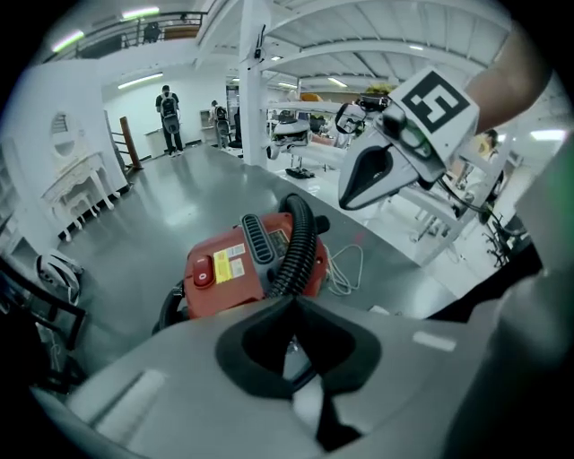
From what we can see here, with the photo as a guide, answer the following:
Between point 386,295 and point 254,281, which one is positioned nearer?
point 254,281

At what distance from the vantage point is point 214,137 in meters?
3.636

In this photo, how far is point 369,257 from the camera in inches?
29.24

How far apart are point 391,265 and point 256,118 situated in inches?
73.86

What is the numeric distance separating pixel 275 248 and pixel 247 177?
1400mm

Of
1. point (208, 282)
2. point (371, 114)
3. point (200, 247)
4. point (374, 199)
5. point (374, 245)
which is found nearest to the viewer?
point (374, 199)

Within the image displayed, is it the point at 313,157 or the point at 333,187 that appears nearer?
the point at 313,157

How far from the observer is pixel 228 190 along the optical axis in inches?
47.53

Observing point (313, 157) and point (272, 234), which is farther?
point (313, 157)

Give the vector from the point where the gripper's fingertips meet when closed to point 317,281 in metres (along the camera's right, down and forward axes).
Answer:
(0.032, 0.028, 0.089)

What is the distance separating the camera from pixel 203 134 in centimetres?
346.1

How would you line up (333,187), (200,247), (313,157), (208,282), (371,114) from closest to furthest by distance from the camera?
(208,282) → (200,247) → (371,114) → (313,157) → (333,187)

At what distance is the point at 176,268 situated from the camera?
0.611 meters

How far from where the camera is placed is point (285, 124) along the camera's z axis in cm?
109.2

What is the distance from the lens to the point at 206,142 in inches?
143.85

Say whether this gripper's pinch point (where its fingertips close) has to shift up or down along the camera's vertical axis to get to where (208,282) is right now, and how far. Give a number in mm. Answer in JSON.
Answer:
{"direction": "down", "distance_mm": 29}

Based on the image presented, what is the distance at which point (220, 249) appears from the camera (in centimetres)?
22.8

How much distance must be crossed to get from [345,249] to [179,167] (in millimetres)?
2706

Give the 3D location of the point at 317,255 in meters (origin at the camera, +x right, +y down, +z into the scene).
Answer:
(0.042, 0.044, 0.217)

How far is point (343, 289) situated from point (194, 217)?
3.656 feet

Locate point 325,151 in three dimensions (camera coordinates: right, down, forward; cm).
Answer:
(31.9, -73.6, 115.9)

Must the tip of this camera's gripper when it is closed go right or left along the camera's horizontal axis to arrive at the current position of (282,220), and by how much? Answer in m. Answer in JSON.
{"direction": "left", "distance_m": 0.027}

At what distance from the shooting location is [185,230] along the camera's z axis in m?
0.813

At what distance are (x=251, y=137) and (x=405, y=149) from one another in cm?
174.0

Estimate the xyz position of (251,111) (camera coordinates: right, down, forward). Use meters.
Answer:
(-0.440, -1.304, 1.196)

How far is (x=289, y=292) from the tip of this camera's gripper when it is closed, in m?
0.045

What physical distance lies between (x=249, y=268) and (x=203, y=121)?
17.525 feet
